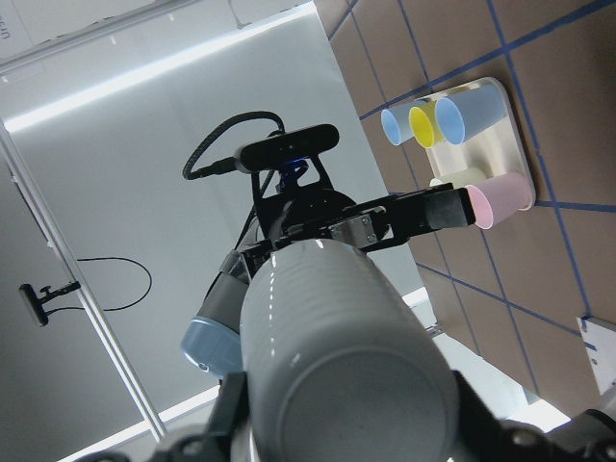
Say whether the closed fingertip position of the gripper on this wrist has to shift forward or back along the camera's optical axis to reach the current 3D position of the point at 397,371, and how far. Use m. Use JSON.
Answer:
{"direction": "back", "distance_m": 0.035}

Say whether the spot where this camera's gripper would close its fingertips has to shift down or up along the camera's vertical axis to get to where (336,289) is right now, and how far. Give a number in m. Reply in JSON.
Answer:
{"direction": "up", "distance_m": 0.038}

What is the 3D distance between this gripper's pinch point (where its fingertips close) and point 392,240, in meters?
0.168

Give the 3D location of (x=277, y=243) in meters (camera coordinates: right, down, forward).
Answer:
(-0.021, 0.008, 0.293)

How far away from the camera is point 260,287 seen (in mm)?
181

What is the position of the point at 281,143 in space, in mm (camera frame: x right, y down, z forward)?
(-22, -69, 352)

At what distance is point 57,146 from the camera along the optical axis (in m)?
2.125

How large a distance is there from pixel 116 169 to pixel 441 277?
1.668 metres

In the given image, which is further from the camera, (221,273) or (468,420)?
(221,273)

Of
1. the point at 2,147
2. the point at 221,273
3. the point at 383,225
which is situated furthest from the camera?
the point at 2,147

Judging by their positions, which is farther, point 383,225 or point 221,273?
point 221,273

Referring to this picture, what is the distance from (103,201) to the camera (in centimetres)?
220.1

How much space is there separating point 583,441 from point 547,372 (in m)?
0.394

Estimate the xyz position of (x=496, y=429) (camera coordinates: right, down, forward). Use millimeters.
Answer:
(47, 50, 113)

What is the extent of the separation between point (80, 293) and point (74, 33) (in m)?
0.673

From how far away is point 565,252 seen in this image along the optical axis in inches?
27.25

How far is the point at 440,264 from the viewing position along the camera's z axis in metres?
1.208

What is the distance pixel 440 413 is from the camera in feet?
0.417

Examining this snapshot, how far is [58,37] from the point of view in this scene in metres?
1.129

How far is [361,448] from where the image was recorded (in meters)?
0.129

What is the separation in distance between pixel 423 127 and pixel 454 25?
166 mm

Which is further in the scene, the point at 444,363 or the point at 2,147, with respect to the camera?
the point at 2,147

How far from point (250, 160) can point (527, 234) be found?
0.597 metres

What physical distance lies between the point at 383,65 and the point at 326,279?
3.121 feet

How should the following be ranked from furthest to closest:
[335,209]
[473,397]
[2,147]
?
[2,147], [335,209], [473,397]

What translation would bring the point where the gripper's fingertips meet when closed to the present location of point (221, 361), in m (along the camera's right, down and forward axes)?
(-0.097, 0.069, 0.275)

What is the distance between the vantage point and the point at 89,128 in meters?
2.135
